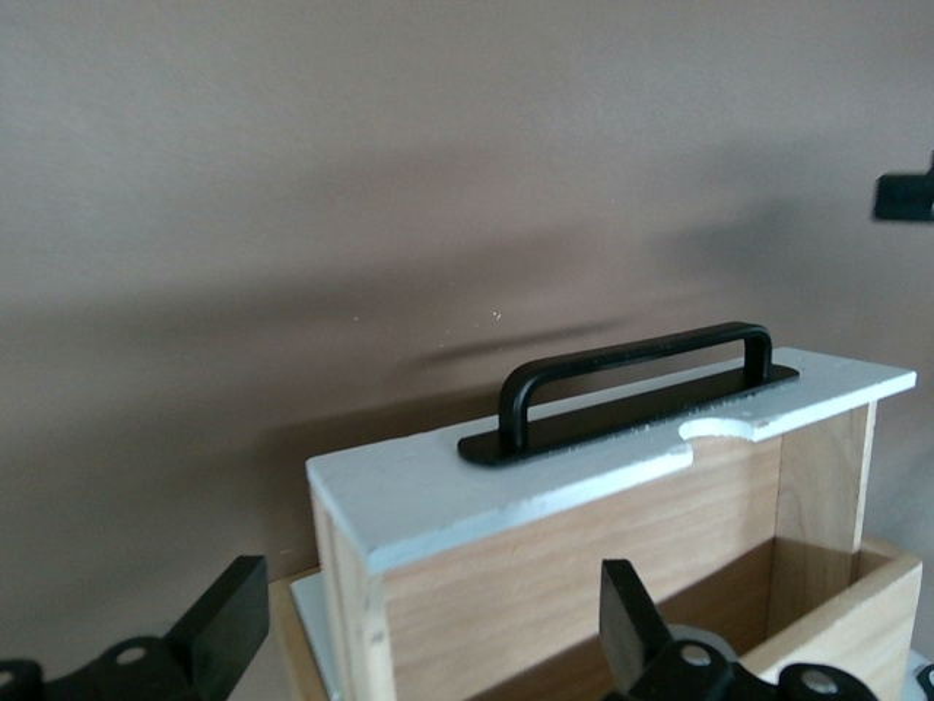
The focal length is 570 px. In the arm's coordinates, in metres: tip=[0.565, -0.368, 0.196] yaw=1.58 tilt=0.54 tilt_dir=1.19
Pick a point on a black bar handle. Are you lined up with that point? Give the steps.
Black bar handle: pixel (536, 373)
Going straight down, the gripper lands at: (288, 381)
Gap right in the picture ≈ 0.075 m
Gap up in the picture ≈ 0.032 m
Picture right, in the arm's axes = (cos(yaw), sin(yaw)) = (cos(1.58), sin(1.58)) = (-0.009, 1.000)
Picture up, in the arm's axes = (-sin(yaw), cos(yaw)) = (-1.000, -0.009)
Move = gap right × picture right + gap up × picture up = 0.075 × (-0.009, 1.000) + 0.032 × (-1.000, -0.009) = (-0.033, 0.075) m
Target = tip + move = (0.565, -0.368) + (-0.033, 0.075) = (0.532, -0.293) m
Distance to move = √((-0.033)² + 0.075²) = 0.082 m
Lined up (within 0.02 m)? 0.082 ≥ 0.02, so no
